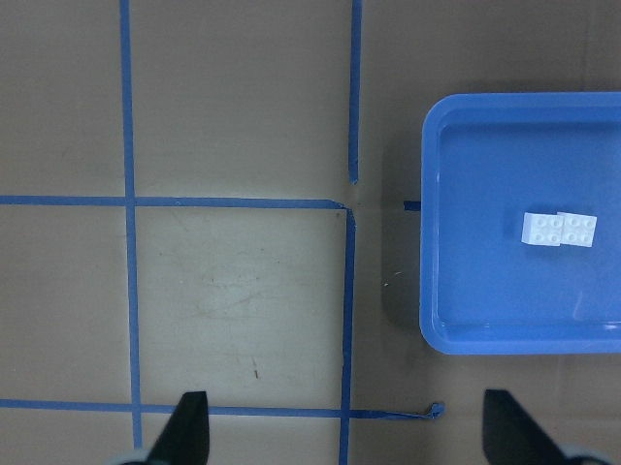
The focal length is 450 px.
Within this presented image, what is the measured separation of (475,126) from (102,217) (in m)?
0.411

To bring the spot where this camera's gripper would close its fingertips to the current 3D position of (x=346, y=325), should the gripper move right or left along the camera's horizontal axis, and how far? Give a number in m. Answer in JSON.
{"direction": "right", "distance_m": 0.025}

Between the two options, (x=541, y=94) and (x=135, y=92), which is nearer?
(x=541, y=94)

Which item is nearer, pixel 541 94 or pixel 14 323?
pixel 541 94

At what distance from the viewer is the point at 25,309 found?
50.6 cm

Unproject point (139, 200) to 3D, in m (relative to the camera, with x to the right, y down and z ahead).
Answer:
(-0.188, -0.037, 0.488)

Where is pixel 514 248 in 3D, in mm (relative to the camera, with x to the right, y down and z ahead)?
(217, 15, 485)

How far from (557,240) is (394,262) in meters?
0.167

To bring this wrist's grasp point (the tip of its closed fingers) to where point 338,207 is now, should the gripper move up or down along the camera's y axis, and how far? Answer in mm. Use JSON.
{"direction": "up", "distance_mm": 86}

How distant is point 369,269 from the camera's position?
493 millimetres

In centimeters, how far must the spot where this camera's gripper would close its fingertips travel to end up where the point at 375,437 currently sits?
40.2

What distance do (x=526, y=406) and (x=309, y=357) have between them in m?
0.252

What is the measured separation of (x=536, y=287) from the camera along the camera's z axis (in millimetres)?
490

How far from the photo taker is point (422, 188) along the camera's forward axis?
44.9 centimetres

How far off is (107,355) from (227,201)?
225 mm

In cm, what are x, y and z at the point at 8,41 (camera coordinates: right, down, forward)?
(-32.0, -20.3, 46.9)

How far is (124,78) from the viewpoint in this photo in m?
0.472

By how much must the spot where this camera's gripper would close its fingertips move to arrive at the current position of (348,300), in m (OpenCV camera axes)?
(0.027, 0.016, 0.337)

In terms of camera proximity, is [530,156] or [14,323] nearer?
[530,156]

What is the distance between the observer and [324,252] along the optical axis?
49.1 centimetres

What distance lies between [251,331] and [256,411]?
95 mm

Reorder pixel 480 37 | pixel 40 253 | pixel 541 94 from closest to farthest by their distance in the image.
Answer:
pixel 541 94
pixel 480 37
pixel 40 253

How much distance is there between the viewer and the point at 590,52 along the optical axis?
45.9cm

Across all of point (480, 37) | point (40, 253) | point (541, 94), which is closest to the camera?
point (541, 94)

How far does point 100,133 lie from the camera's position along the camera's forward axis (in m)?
0.480

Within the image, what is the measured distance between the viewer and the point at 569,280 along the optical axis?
48.9cm

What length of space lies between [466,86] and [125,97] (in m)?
0.356
